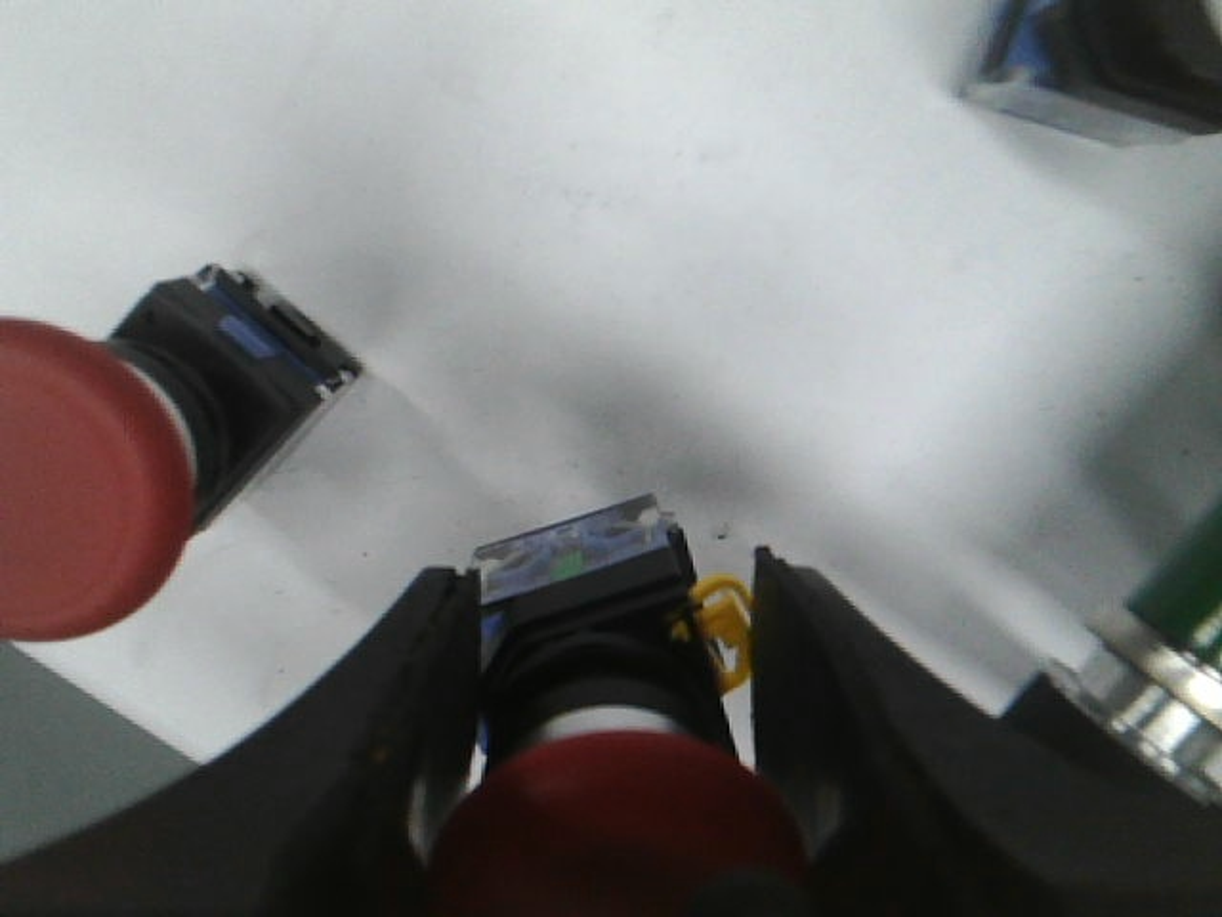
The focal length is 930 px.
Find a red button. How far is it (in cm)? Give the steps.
Pixel: (96, 472)
Endpoints: (96, 344), (96, 629)
Size in pixels = 629 - 344 = 285 px
Physical size ~ 3.4 cm
Depth = focal length * physical size / size in pixels = 930 * 3.4 / 285 = 11.1 cm
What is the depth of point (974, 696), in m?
0.197
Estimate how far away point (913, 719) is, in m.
0.085
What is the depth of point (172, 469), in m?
0.109
